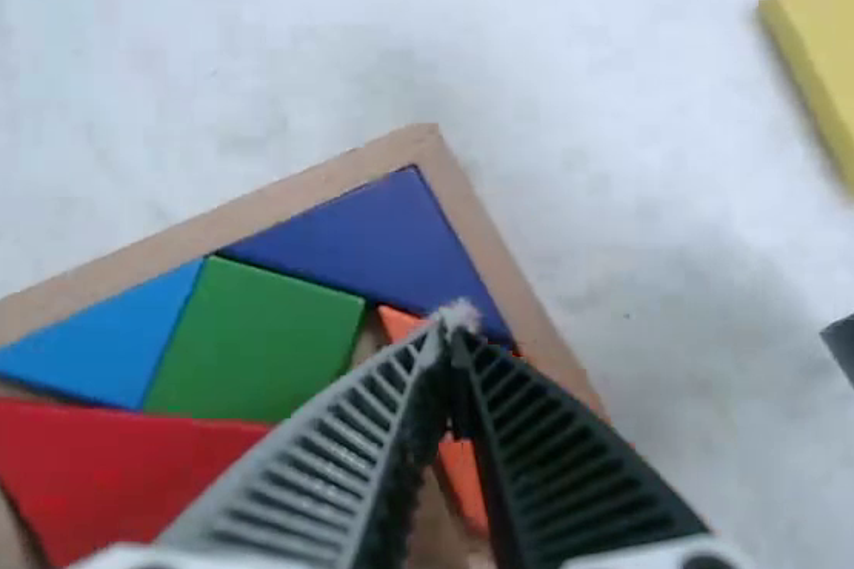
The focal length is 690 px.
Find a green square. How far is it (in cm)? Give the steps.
Location: (263, 337)
Edges: (237, 418), (277, 275)
Span in pixels = √((277 - 237)² + (418 - 275)²) = 148 px
True span ≈ 3.1 cm
Distance = focal length · true span / span in pixels = 690 · 3.1 / 148 = 14.5 cm
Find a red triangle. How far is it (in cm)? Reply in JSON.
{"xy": [96, 479], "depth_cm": 13.4}
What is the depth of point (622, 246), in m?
0.176
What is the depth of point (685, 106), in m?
0.194
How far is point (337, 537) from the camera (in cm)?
8.1
